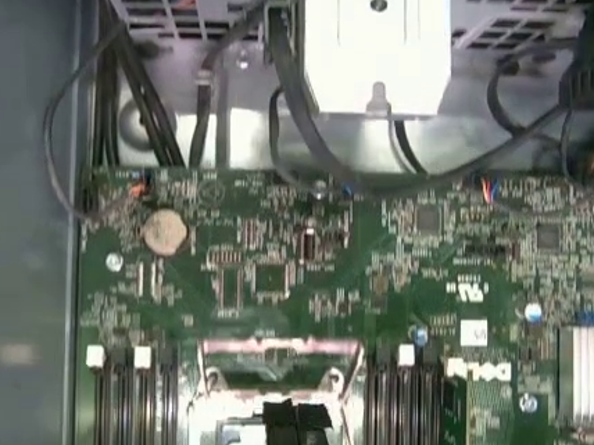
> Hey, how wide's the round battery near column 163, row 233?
It's about 0.8 inches across.
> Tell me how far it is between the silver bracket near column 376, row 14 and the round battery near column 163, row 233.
5.3 inches or so.
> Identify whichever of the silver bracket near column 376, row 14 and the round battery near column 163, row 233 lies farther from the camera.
It would be the round battery.
